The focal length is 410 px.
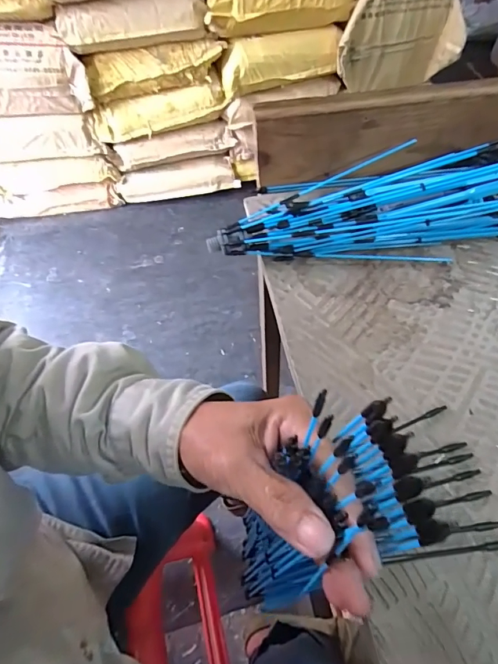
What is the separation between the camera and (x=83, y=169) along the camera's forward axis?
131.2 cm

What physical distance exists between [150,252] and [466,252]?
1134 mm

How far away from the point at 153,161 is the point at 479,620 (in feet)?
4.55

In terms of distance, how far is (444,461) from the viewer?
292mm

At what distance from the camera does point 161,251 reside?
1366 mm

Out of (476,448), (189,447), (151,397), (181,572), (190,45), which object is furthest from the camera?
(190,45)

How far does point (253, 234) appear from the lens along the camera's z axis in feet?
1.22

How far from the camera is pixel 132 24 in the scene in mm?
990

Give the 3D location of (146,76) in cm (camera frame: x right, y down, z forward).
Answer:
(-29.9, -75.2, 114.2)

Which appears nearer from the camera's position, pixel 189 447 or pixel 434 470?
pixel 189 447

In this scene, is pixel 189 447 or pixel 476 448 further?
pixel 476 448

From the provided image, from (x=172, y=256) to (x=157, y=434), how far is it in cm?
115.9

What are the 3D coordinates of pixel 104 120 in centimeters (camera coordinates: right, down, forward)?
(-43.8, -65.1, 121.7)

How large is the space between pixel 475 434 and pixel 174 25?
1164mm

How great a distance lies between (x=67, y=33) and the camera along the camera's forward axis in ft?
3.35

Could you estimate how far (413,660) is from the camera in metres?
0.25

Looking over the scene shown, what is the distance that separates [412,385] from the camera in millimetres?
325

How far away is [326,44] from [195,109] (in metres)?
0.44

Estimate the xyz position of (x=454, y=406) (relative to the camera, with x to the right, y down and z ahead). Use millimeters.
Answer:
(160, 56, 315)

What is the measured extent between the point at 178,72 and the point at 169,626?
1.34 m

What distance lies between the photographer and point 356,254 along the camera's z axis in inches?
15.25

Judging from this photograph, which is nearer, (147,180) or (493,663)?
(493,663)

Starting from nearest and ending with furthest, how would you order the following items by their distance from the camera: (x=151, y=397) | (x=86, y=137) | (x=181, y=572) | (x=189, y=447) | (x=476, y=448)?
(x=189, y=447) → (x=151, y=397) → (x=476, y=448) → (x=181, y=572) → (x=86, y=137)
